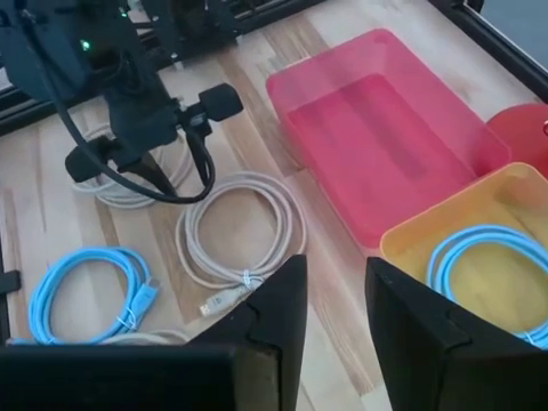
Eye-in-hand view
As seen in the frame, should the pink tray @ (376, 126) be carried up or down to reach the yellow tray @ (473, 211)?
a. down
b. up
a

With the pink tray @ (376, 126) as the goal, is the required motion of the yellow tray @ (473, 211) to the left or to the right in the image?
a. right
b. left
b

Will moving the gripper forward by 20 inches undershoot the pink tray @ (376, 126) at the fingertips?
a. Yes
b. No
b

